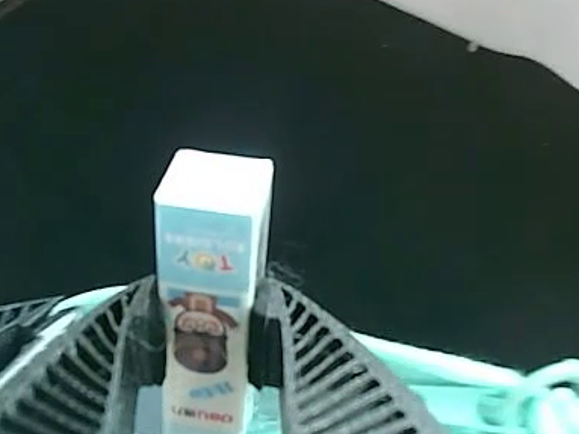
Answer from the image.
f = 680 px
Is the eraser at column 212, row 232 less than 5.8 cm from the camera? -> No.
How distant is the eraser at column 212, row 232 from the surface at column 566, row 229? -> 32 cm.
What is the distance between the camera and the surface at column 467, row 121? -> 45 cm.
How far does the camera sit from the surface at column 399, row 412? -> 10 cm.
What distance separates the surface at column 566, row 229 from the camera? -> 40 cm.
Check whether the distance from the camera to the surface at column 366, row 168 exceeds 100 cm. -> No.
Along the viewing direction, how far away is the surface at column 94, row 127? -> 49 cm.
